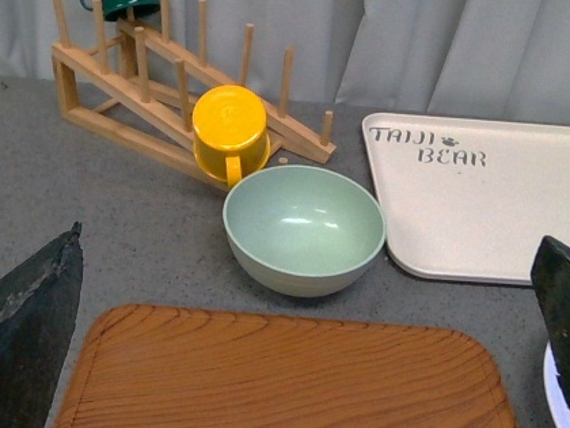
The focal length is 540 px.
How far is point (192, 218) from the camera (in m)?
0.534
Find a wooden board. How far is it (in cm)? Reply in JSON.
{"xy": [281, 389], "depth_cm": 37.5}
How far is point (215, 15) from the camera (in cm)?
68.3
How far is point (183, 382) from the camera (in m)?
0.373
